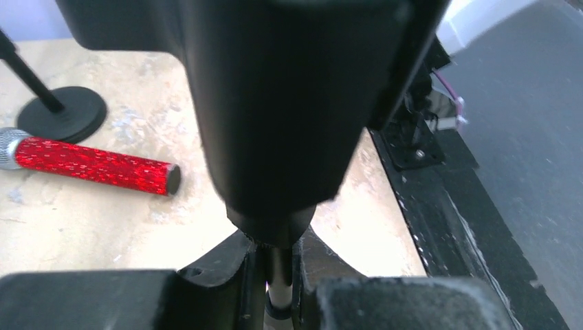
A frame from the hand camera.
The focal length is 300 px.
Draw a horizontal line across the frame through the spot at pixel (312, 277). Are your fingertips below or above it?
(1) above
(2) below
1
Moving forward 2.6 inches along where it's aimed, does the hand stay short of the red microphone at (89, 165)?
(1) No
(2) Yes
2
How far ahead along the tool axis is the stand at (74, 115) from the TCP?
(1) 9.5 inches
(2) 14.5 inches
1
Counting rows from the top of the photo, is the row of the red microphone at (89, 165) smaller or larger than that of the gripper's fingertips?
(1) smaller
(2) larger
1
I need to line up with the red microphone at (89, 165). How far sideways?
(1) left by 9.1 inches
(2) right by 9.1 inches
1
